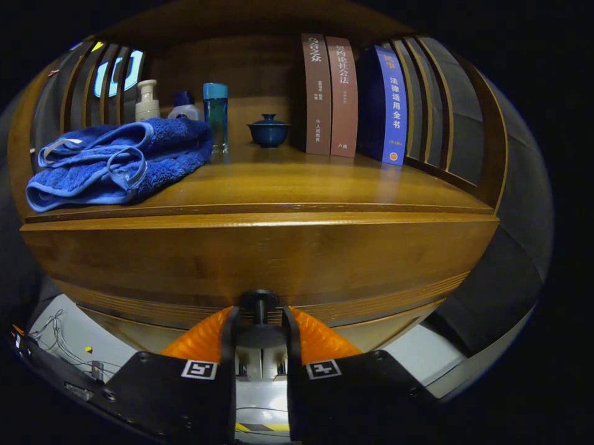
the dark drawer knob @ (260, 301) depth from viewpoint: 12.3 centimetres
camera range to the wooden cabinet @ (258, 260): 11.4 centimetres
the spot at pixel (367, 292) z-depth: 15.0 centimetres
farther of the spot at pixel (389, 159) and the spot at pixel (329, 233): the spot at pixel (389, 159)
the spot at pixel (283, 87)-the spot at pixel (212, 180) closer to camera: the spot at pixel (212, 180)
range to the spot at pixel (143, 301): 12.0 centimetres
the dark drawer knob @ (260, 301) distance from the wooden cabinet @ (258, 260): 3.5 centimetres
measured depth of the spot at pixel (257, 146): 36.3 centimetres
